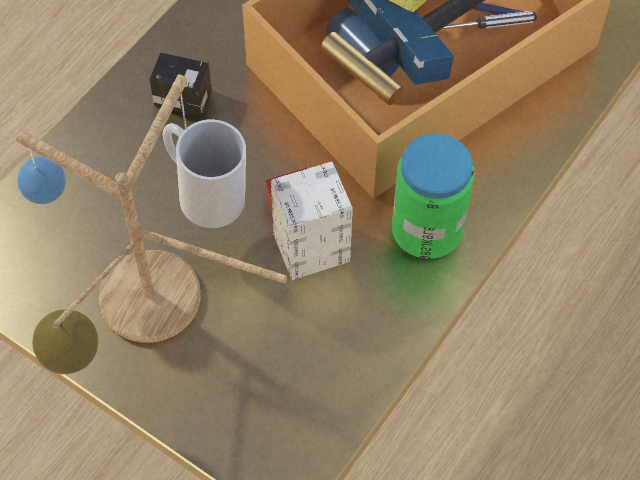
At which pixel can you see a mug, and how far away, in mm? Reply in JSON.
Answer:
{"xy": [209, 159], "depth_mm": 1485}

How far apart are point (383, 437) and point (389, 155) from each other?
34.69 inches

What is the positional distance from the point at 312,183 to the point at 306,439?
11.19 inches

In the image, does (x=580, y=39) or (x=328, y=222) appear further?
(x=580, y=39)

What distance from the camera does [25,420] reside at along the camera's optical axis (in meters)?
2.303

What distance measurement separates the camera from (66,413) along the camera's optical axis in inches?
90.92

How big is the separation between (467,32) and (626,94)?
1.039 meters

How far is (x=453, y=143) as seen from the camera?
1452 mm

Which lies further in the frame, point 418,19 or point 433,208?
point 418,19

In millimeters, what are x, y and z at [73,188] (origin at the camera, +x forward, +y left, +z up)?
(1597, 303, 63)

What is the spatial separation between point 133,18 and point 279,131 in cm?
121.3

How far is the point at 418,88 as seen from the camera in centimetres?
167.0

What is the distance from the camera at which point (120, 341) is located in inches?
58.83

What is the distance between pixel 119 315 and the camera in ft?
4.905

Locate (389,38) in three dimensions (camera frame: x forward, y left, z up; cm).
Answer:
(156.6, -8.4, 24.3)

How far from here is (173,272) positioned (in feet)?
4.998

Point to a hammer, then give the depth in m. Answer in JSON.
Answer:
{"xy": [388, 51], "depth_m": 1.547}

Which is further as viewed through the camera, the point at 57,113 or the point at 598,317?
the point at 57,113

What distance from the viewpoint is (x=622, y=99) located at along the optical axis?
2.654 metres
